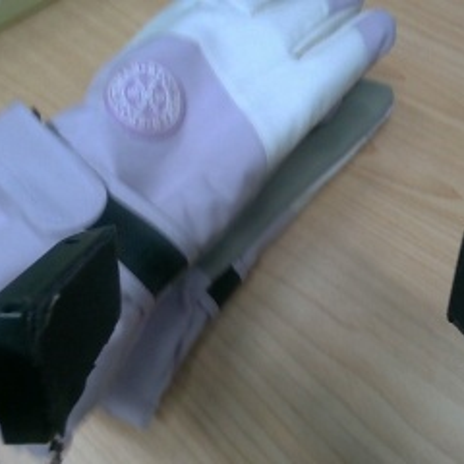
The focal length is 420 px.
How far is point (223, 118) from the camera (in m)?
0.157
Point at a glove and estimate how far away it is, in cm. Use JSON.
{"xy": [153, 159], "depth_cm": 15.0}
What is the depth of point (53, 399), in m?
0.067
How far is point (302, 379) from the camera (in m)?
0.174
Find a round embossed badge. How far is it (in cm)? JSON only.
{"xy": [145, 99], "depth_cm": 15.4}
